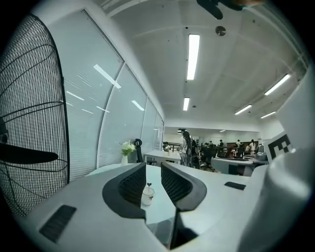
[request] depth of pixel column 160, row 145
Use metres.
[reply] Somewhere near 4.008m.
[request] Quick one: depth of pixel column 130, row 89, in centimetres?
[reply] Close to 126.6cm.
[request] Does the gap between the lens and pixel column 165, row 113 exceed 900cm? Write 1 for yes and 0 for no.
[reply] 0
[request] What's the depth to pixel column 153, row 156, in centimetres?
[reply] That's 188.6cm.
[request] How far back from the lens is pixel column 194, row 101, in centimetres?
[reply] Approximately 402.3cm.
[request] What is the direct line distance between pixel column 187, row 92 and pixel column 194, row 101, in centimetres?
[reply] Around 91.9cm, point to point.
